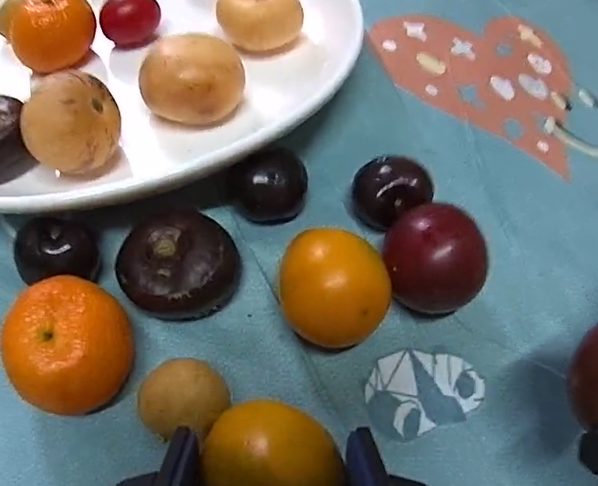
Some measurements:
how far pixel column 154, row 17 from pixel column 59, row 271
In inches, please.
5.9 inches

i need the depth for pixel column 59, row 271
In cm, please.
15.4 centimetres

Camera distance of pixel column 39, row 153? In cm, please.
16.4 centimetres

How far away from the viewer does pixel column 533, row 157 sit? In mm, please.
236 millimetres

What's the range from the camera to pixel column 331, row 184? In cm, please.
20.7 centimetres

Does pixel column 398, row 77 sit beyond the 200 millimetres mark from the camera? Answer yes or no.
yes

